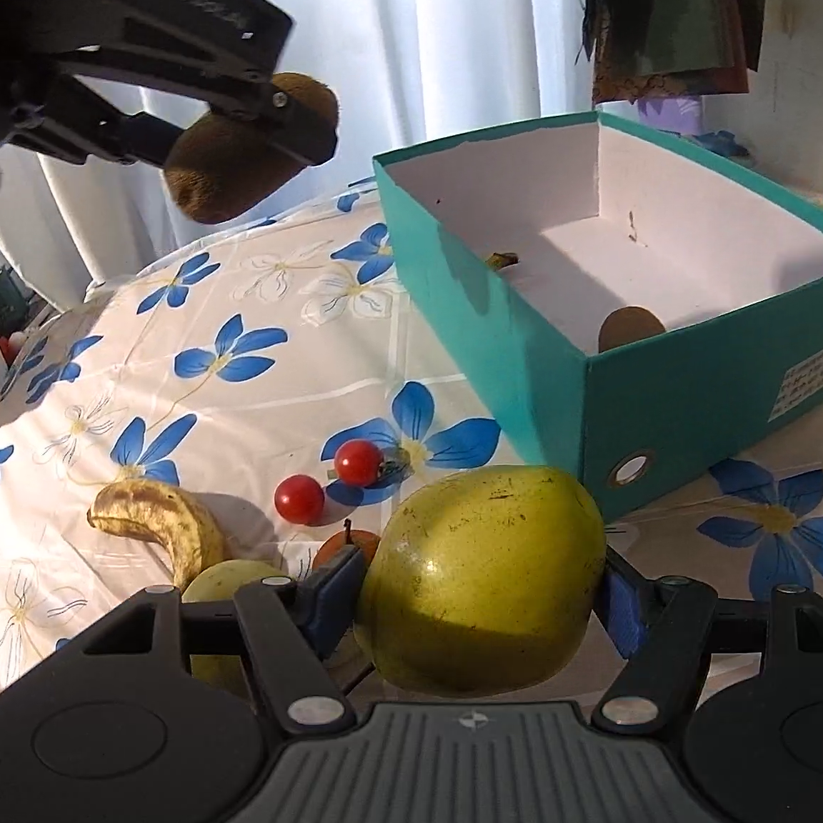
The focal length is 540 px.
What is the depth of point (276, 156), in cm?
16.6
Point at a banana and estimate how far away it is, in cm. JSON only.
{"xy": [139, 509], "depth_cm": 25.7}
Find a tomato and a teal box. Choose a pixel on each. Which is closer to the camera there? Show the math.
Tomato: pixel (298, 499), depth ≈ 26.8 cm
Teal box: pixel (611, 212), depth ≈ 45.6 cm
Depths: 26.8 < 45.6
Closer: tomato
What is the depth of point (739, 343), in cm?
19.7
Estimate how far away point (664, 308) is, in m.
0.37
